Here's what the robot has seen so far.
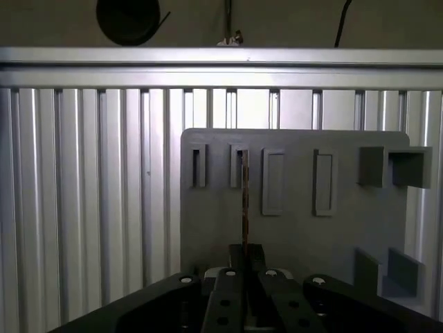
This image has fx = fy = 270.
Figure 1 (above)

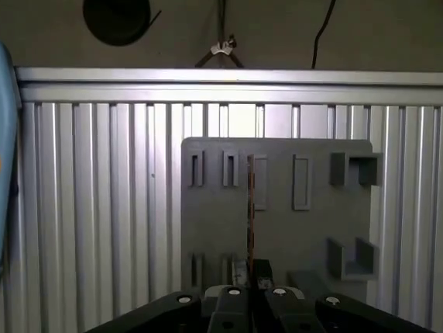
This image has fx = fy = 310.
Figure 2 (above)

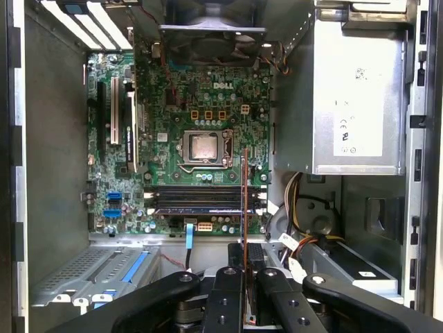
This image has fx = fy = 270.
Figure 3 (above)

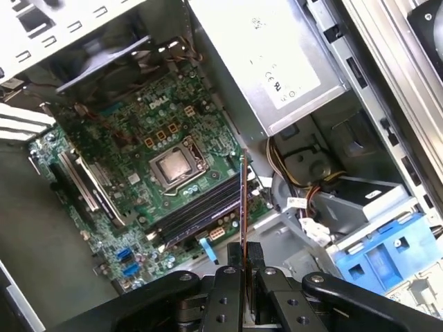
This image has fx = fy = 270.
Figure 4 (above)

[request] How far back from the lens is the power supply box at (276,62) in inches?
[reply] 8.8
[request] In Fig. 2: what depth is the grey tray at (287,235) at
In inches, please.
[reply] 12.9
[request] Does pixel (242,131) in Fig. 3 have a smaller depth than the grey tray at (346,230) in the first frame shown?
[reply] no
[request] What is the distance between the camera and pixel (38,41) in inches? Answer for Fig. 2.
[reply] 45.1
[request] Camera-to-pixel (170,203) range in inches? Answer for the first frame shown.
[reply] 10.0
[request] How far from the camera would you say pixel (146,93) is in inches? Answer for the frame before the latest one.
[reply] 13.1
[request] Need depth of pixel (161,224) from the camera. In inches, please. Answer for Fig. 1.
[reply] 10.0
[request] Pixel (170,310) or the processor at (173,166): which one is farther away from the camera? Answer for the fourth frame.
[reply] processor at (173,166)
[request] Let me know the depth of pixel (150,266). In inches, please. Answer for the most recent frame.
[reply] 14.6
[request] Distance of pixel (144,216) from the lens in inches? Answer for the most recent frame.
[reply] 14.4
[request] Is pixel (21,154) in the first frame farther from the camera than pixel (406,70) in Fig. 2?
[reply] no
